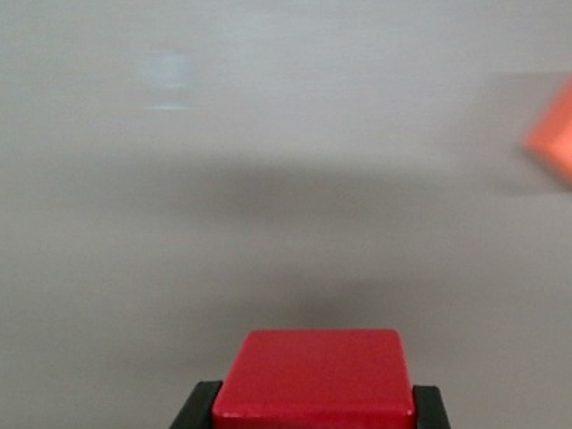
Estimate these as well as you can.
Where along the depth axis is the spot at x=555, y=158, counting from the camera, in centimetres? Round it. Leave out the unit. 26
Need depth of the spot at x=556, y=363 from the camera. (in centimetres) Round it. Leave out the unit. 33
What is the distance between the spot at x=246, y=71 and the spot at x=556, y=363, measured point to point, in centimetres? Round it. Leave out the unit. 25
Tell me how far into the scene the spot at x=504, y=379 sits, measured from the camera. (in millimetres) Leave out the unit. 331
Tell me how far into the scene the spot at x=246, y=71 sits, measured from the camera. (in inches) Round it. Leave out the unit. 12
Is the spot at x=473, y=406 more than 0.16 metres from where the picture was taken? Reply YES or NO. YES.
